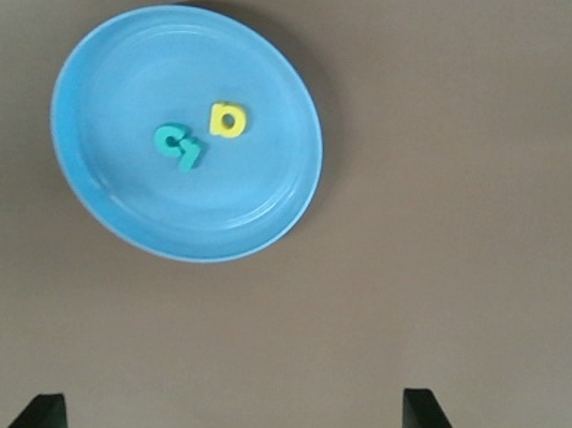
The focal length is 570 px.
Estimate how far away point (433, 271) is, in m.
0.460
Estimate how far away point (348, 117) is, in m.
0.408
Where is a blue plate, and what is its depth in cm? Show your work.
Position in the image: (154, 66)
Opposite edges: (88, 35), (285, 232)
Span in the image = √((285 − 88)² + (232 − 35)²) = 279 px
Real span ≈ 19.7 cm
Distance = focal length × real span / span in the image = 570 × 19.7 / 279 = 40.2 cm
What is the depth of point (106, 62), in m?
0.399
